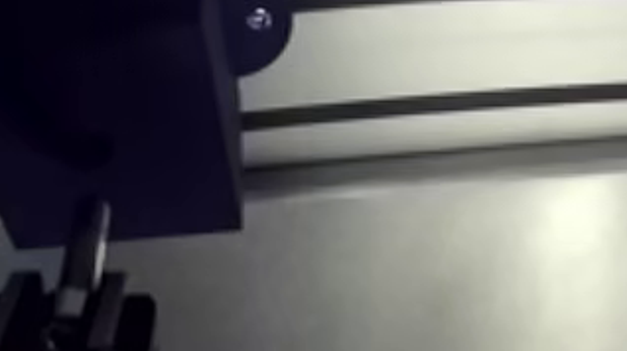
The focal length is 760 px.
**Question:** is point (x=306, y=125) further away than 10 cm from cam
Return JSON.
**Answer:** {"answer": true}

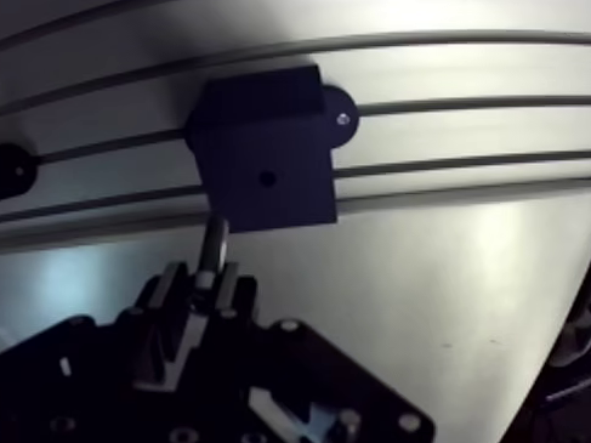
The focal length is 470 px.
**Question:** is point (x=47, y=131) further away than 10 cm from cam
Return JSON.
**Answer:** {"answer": true}

